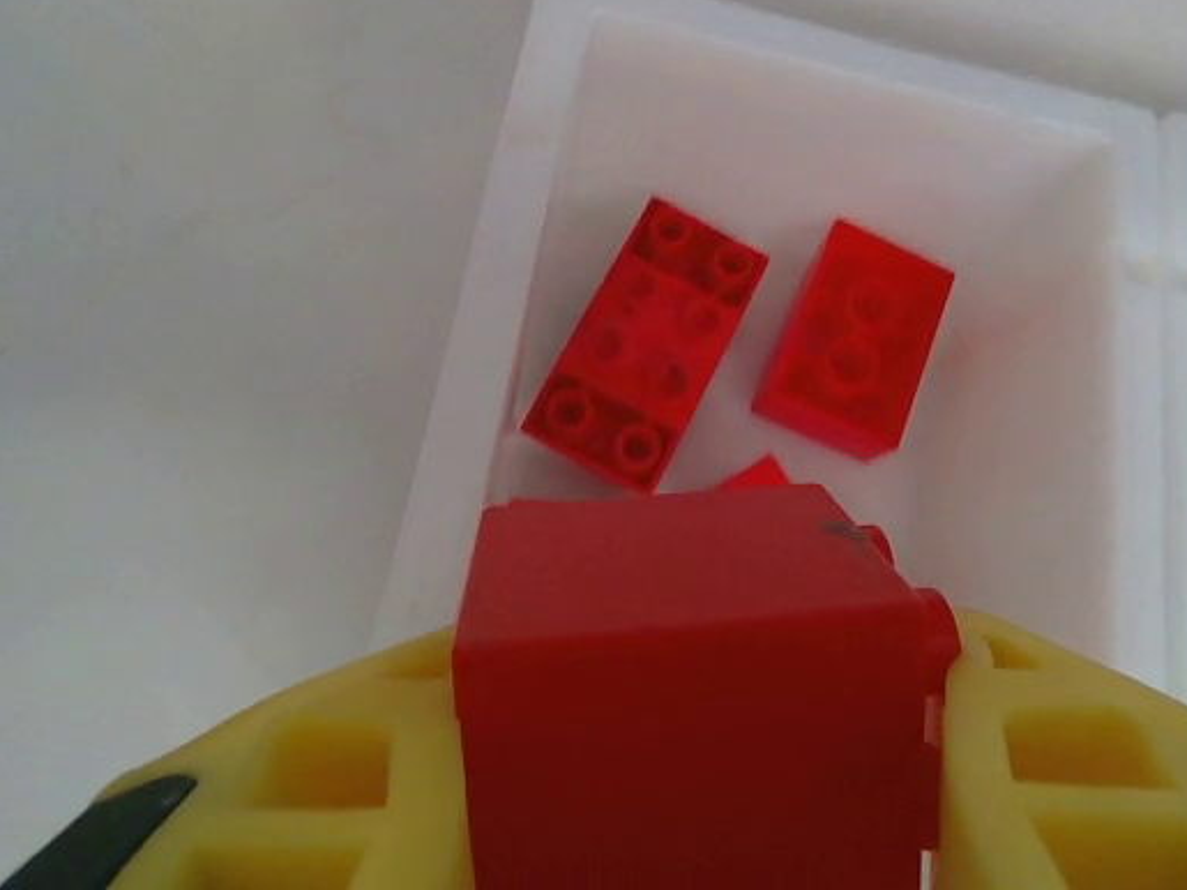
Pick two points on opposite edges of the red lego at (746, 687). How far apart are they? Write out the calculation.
Real span ≈ 3.9 cm
Endpoints: (457, 687), (941, 687)
Span in the image = 941 − 457 = 484 px
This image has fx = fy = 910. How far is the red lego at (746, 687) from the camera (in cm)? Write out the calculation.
Depth = focal length × real span ÷ span in the image = 910 × 3.9 ÷ 484 = 7.3 cm
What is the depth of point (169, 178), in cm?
21.2
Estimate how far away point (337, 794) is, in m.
0.065
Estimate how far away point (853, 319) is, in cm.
21.0
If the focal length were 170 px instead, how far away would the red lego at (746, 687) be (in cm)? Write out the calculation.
Depth = focal length × real span ÷ span in the image = 170 × 3.9 ÷ 484 = 1.4 cm
